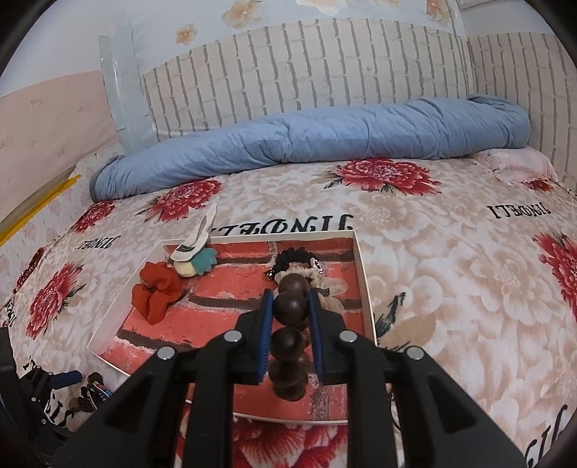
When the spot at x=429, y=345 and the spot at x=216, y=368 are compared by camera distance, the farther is the spot at x=429, y=345.
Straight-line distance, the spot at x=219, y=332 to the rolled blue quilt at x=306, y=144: 575 millimetres.
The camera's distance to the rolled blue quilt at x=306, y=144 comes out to 632 millimetres.
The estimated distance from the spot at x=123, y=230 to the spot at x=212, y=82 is 846 millimetres.
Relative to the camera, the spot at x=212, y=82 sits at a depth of 874 millimetres.
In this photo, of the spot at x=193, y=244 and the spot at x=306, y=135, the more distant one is the spot at x=306, y=135.
